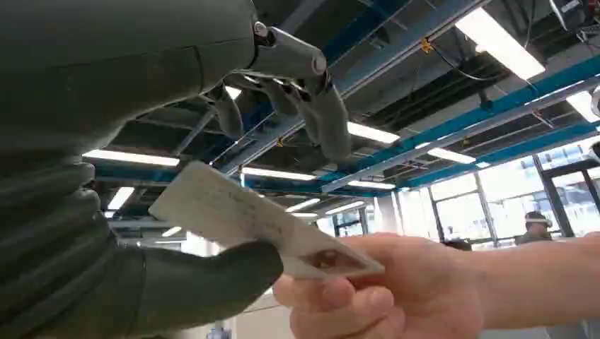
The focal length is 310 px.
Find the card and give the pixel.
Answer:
[247,226]

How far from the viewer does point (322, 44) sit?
241.6 centimetres
